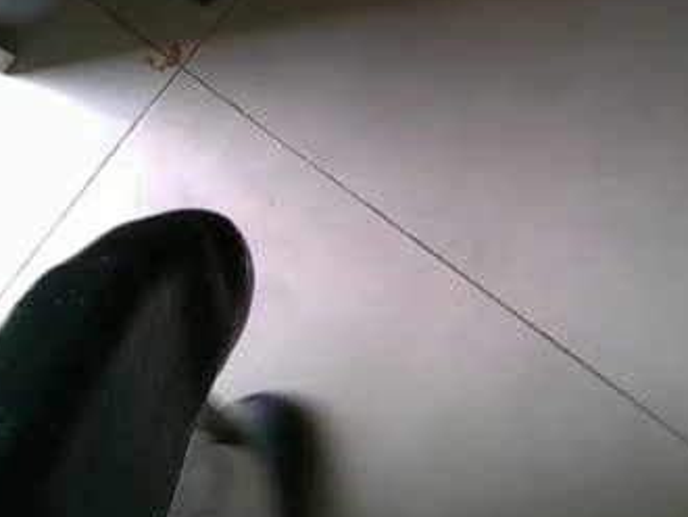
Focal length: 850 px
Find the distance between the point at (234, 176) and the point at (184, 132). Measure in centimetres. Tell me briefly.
Approximately 5.1cm.
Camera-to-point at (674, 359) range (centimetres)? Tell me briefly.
It's roughly 64.0cm from the lens.
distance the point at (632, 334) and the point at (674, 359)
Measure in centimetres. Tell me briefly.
Roughly 3.8cm in a straight line.
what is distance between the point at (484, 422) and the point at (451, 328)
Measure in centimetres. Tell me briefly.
About 7.4cm apart.
